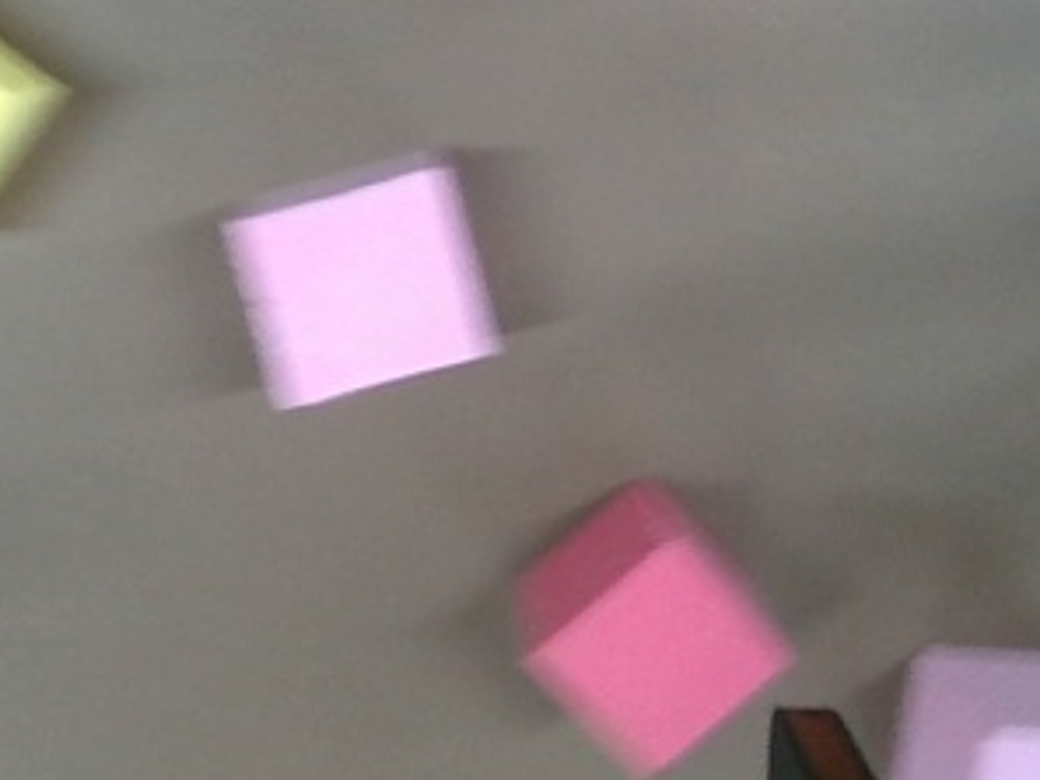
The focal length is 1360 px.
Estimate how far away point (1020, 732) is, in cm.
44.9
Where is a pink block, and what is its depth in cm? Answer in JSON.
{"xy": [646, 638], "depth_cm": 43.5}
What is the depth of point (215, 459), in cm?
47.7
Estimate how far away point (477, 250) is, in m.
0.47
